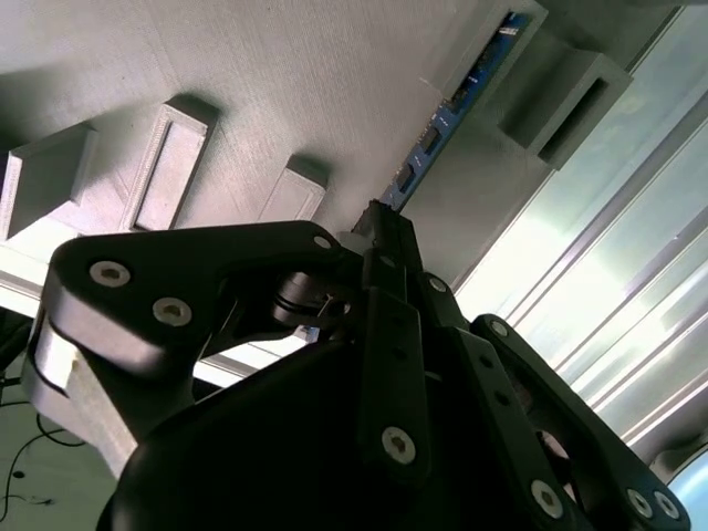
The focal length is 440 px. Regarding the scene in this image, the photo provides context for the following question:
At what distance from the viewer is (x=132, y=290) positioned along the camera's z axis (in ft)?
0.244

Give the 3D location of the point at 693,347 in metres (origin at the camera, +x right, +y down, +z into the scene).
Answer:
(0.178, 0.045, 0.227)

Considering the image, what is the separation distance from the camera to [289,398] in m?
0.074

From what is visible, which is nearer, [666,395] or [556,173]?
[556,173]

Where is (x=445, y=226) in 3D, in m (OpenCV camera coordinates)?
(0.039, -0.015, 0.187)

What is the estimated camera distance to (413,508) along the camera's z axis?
0.209ft

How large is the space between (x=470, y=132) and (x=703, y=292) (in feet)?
0.484

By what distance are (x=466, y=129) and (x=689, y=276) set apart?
0.136m

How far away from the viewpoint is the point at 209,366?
0.234 meters

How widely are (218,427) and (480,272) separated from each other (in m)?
0.161

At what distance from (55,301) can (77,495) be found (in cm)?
184.4

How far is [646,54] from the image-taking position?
0.158m

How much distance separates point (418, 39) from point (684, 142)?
0.382 feet

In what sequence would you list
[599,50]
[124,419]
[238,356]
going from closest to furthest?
[124,419] < [599,50] < [238,356]

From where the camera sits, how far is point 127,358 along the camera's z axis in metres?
0.070

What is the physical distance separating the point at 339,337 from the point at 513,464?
0.142 ft

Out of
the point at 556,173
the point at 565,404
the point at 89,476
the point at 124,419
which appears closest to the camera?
the point at 124,419

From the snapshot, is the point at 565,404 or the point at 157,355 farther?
the point at 565,404

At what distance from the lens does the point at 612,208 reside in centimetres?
18.8

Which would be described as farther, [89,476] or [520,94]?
[89,476]

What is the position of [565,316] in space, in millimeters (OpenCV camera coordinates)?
(106, 27, 217)

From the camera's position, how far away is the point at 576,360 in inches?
9.13

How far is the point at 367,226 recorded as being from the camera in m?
0.152
